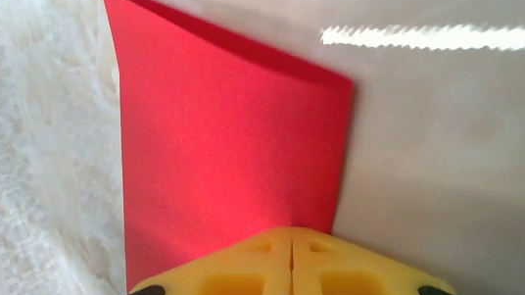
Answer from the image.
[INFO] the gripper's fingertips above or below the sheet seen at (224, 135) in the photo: below
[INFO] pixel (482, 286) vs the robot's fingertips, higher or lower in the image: lower
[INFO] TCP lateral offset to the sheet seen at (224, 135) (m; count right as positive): -0.018
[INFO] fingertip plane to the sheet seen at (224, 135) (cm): 1.9
